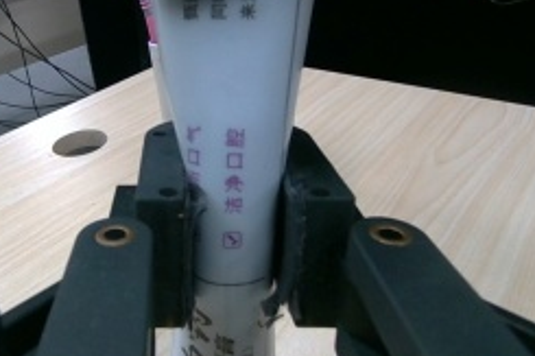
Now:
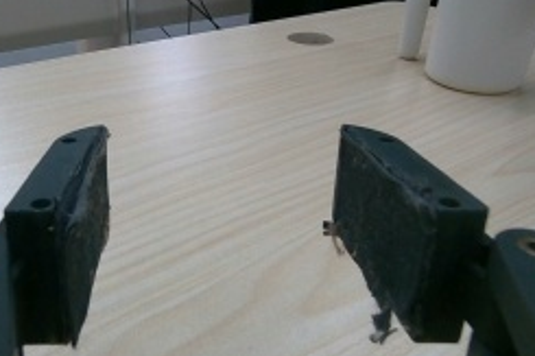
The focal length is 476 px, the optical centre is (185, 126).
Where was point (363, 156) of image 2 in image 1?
on the gripper
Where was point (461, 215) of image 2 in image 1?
on the gripper
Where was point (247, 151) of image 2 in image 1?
out of view
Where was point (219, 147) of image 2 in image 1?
out of view
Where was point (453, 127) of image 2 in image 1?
hidden
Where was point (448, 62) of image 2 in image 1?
hidden
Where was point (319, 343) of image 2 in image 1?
out of view
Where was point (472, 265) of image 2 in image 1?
on the gripper
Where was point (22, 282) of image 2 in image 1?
on the gripper
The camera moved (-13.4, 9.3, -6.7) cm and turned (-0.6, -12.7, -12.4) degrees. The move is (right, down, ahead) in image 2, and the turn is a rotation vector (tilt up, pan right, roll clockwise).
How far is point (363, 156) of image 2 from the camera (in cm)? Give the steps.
In image 1: it moves with the camera, so can't triangulate
Depth by eye ~ 9.2 cm
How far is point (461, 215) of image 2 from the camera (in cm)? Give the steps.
In image 1: it moves with the camera, so can't triangulate
Depth by eye ~ 6.9 cm
